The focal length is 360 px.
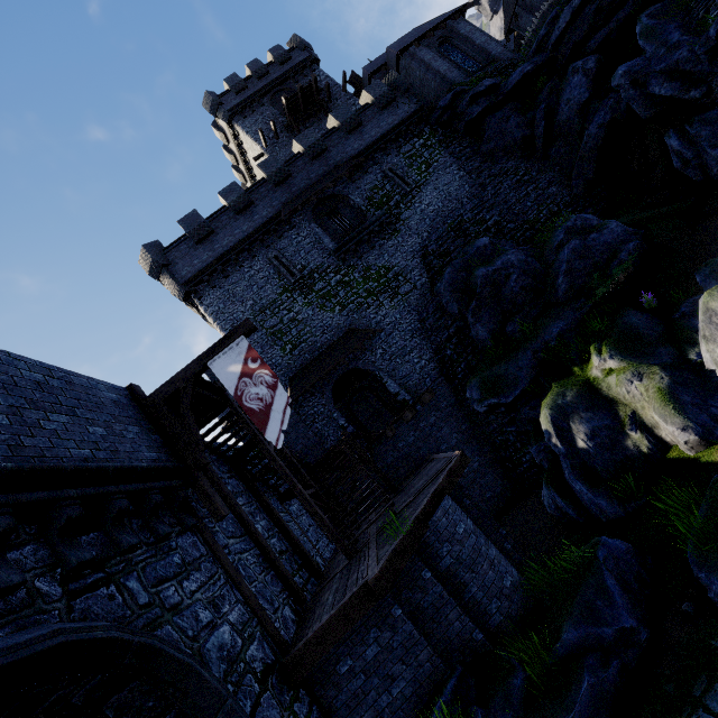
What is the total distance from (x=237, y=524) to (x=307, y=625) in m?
3.18

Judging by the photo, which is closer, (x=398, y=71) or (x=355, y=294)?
(x=355, y=294)

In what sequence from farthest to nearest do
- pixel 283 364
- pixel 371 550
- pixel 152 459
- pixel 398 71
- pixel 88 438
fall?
pixel 398 71
pixel 283 364
pixel 371 550
pixel 152 459
pixel 88 438

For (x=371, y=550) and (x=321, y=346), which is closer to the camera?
(x=371, y=550)

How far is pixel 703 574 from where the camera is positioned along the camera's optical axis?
556 centimetres

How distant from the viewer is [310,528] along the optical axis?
15375 millimetres

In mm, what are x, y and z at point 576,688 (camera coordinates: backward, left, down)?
(-5648, -3416, 5181)

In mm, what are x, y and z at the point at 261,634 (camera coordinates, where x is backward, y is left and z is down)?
(-7133, 1928, 5472)

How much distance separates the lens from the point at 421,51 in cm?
2547

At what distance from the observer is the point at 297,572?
35.4 feet

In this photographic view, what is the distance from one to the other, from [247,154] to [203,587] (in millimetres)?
38251

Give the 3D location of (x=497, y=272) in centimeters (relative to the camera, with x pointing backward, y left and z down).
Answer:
(-1648, -636, -399)

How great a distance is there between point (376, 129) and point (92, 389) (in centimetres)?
2341

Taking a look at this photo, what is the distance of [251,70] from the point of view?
32344 millimetres

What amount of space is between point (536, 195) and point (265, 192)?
16447 millimetres

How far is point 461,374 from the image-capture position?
18469mm

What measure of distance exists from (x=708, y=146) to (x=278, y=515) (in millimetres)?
20570

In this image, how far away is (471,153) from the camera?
23.0 metres

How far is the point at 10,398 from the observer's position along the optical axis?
526 cm

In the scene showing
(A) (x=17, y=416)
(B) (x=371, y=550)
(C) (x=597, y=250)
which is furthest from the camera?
(C) (x=597, y=250)

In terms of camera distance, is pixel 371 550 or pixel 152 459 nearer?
pixel 152 459

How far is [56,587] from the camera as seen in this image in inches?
171

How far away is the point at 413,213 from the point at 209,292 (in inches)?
518
